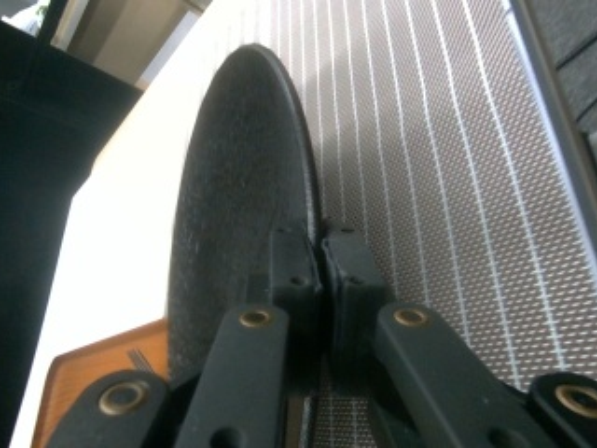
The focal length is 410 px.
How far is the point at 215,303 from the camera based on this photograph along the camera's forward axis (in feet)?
0.775

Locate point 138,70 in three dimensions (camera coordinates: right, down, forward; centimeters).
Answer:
(-71.0, -68.4, 175.8)

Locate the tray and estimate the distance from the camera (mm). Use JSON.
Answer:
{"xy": [99, 364], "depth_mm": 399}

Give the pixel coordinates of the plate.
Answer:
(230, 196)

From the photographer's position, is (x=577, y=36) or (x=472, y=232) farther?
(x=577, y=36)

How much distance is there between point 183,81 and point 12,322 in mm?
1220

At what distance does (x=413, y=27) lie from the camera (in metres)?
0.199

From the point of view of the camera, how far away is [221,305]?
0.231 meters

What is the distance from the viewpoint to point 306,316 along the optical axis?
0.082 meters

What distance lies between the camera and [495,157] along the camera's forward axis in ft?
0.493

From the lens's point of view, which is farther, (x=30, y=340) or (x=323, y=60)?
(x=30, y=340)

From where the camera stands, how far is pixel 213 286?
0.240 meters

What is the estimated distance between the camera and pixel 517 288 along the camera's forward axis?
13.2 cm

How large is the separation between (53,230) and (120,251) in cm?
113.2

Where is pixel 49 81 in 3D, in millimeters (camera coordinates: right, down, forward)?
(-874, -501, 1365)

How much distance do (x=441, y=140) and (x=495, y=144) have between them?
0.022 meters

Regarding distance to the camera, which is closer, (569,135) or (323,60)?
(569,135)

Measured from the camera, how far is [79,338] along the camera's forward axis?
0.486 m

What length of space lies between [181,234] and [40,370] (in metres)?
0.497
